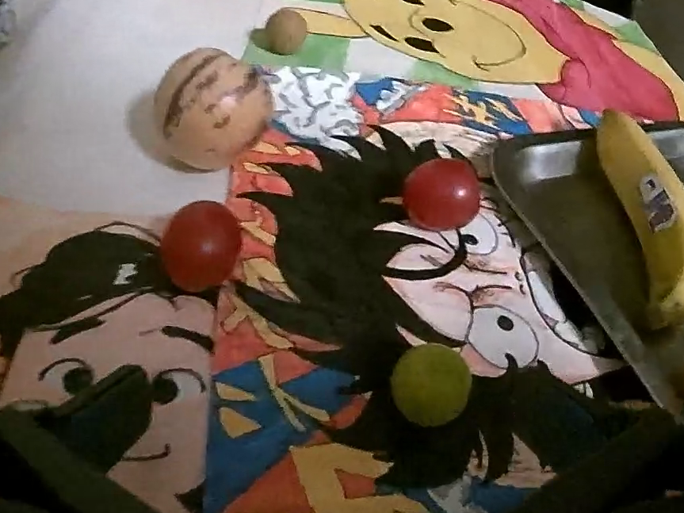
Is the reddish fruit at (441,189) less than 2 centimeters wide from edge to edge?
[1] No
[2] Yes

[1] No

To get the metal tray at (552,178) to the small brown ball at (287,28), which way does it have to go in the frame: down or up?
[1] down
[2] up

[2] up

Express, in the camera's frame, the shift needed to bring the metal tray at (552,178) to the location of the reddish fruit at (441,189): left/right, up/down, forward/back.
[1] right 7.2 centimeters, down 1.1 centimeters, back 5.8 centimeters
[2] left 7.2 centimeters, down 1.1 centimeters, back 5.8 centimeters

[2] left 7.2 centimeters, down 1.1 centimeters, back 5.8 centimeters

